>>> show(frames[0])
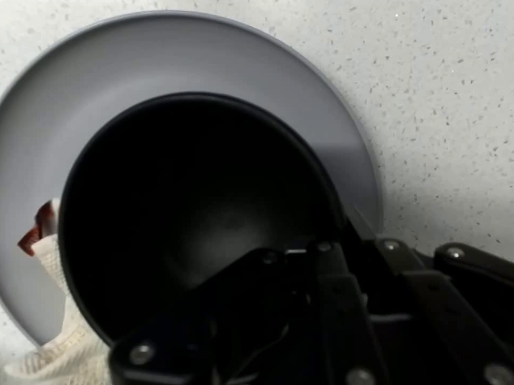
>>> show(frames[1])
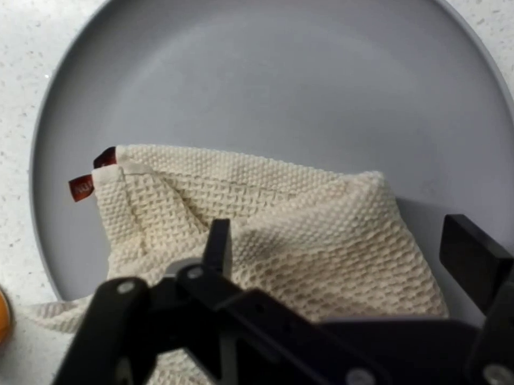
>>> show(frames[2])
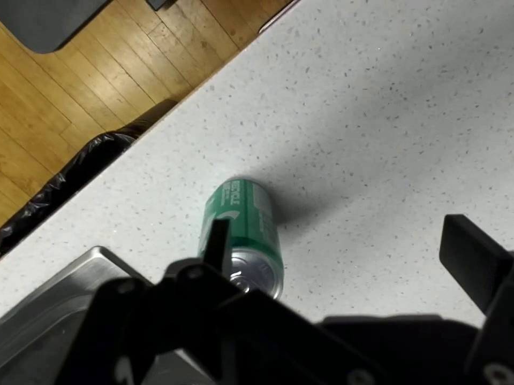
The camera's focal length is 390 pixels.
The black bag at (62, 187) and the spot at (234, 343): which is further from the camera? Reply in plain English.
The black bag at (62, 187) is further away.

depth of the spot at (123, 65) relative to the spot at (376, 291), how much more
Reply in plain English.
74.0 centimetres.

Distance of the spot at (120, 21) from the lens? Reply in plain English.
Maybe 106.1 centimetres.

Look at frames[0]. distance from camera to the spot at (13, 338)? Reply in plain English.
It's 28.9 centimetres away.

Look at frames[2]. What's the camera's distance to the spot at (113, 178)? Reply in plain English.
The depth is 31.9 centimetres.

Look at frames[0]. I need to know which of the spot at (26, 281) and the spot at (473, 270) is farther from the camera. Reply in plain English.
The spot at (26, 281) is further away.

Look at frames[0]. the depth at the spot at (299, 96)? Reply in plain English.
I'd say 24.9 centimetres.

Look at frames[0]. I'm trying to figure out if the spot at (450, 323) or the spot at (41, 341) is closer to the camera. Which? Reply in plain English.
The spot at (450, 323) sits closer.

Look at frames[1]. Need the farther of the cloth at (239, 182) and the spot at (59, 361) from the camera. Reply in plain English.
The more distant is the spot at (59, 361).

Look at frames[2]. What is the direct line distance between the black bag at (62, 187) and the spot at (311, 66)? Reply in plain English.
About 56.3 centimetres apart.

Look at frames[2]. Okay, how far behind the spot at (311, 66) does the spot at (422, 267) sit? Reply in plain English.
Just about 7.4 centimetres.

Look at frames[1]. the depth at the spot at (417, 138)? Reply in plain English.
Looks like 20.3 centimetres.

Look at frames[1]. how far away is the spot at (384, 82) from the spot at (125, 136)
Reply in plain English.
About 14.9 centimetres, straight-line.

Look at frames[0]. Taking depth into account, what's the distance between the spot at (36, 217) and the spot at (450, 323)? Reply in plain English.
It's about 25.5 centimetres.

